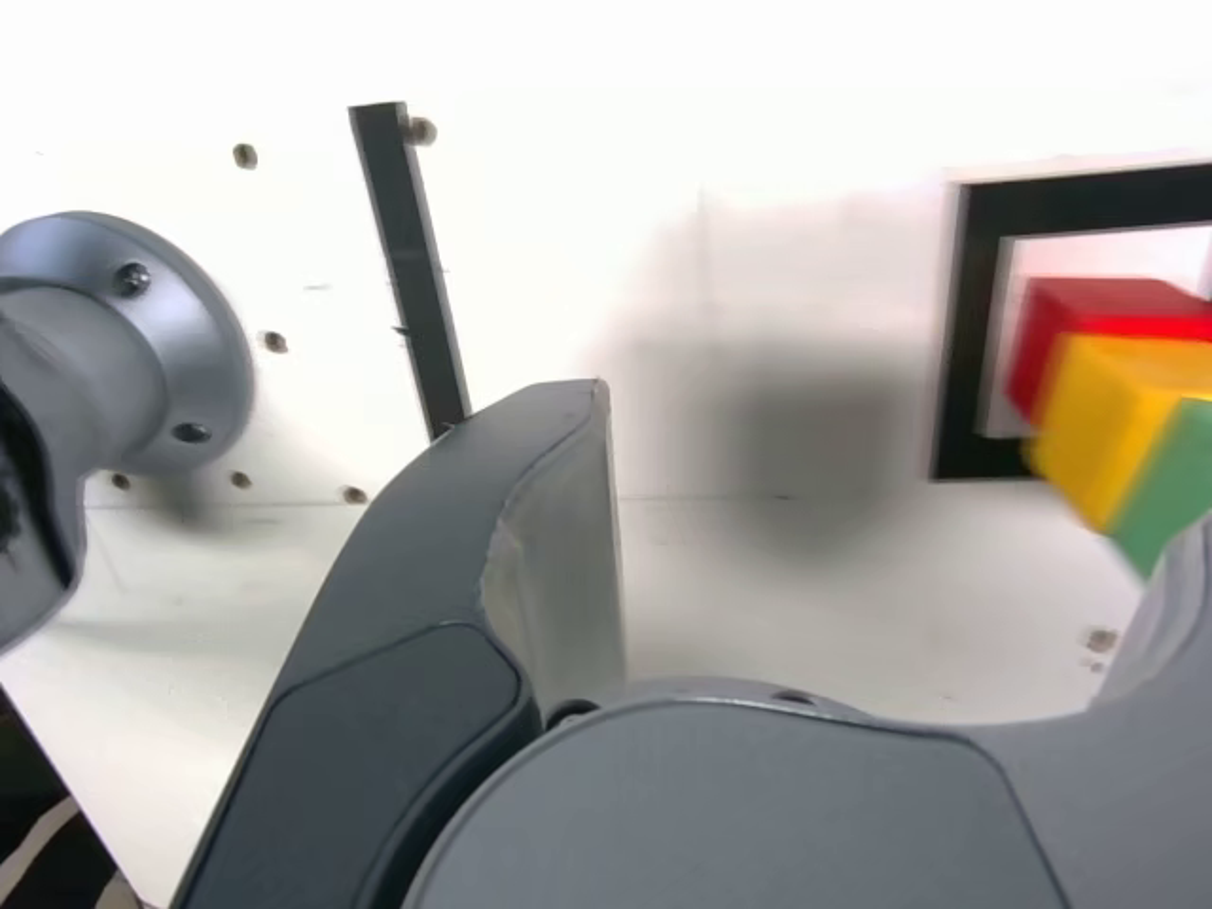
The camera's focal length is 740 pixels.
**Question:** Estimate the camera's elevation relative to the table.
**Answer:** The camera is at 25 cm.

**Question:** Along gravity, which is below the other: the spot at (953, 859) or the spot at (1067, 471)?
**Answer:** The spot at (1067, 471) is lower.

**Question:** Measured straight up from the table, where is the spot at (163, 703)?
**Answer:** Its height is 0 cm.

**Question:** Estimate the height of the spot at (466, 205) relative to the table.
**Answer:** It's 0 cm up.

